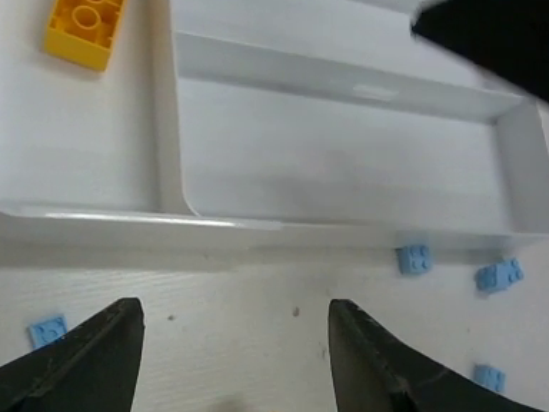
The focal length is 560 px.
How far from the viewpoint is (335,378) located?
14.6cm

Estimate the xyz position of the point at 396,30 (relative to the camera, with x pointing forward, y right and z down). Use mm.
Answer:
(408, 87, -124)

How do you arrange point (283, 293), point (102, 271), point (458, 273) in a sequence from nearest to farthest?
1. point (102, 271)
2. point (283, 293)
3. point (458, 273)

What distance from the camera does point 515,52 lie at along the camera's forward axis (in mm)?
206

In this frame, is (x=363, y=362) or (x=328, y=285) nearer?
(x=363, y=362)

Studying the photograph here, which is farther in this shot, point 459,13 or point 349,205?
point 349,205

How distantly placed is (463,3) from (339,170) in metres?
0.143

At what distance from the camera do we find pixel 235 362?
0.279 meters

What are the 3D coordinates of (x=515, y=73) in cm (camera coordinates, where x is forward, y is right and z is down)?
(20.7, 8.7, -4.8)

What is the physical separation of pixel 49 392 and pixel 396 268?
0.284m

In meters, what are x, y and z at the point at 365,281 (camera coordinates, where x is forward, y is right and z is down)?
(0.330, 0.054, 0.045)

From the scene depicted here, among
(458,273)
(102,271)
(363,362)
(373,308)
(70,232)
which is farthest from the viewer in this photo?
(458,273)

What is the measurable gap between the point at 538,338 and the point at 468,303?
0.064 m

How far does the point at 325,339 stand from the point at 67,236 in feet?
0.481

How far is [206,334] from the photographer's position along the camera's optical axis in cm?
27.8

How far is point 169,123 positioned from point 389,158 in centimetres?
15.5

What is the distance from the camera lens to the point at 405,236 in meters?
0.326

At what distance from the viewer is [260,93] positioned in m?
0.336

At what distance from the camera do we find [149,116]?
11.83 inches

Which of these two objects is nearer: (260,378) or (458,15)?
(458,15)

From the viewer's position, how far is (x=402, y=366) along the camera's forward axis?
94 millimetres

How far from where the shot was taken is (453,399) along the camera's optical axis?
3.10 inches
